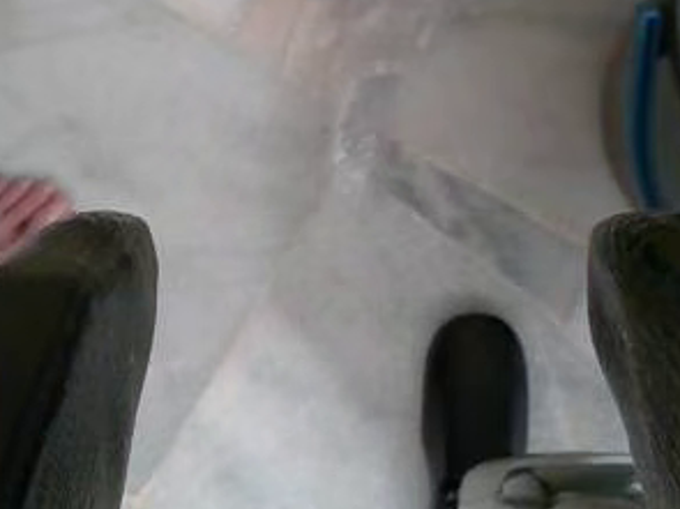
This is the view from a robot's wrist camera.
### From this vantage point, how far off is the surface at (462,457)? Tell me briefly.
Around 61.3 cm.

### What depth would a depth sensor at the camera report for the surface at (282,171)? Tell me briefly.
67.8 cm, roughly.

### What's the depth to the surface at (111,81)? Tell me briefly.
About 69.3 cm.

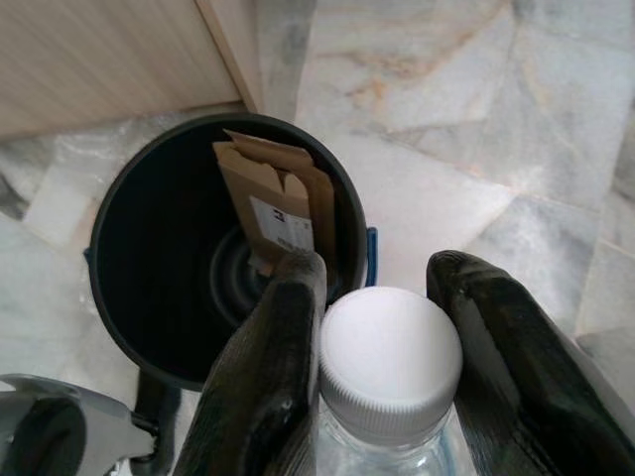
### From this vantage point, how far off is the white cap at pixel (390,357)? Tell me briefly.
Around 7.2 cm.

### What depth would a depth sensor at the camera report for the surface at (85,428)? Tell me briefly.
36.4 cm, roughly.

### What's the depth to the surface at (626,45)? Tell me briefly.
About 72.5 cm.

